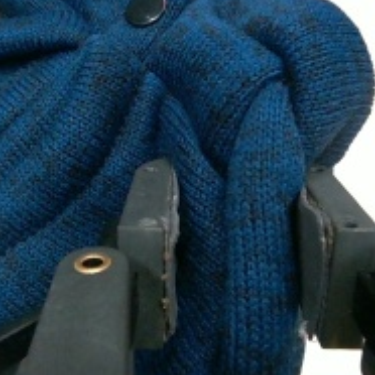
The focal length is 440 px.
What's farther from the viewpoint: pixel <17, 25> or pixel <265, 75>? Answer in a sentence. For pixel <17, 25> versus pixel <265, 75>, the deeper object is pixel <17, 25>.
depth from camera for the button located at <144, 8>
[metres] Round it. Answer in a sentence. The button located at <144, 8> is at a depth of 0.11 m.
the depth at pixel <160, 198>? [metres] Round it. Answer in a sentence. Looking through the camera, pixel <160, 198> is about 0.08 m away.
How far apart, point to point, are the button located at <144, 8> and pixel <17, 25>? [metres] Round it. Answer in a sentence. The 3D distance between the button located at <144, 8> and pixel <17, 25> comes to 0.03 m.
For this image, is the camera closer to pixel <114, 254> or not, when compared with pixel <286, 0>? Return a boolean. True
Give the 3D distance separating pixel <114, 254> and pixel <309, 247>. [metres] Round it. Answer in a sentence. Going straight from pixel <114, 254> to pixel <309, 247> covers 0.03 m.
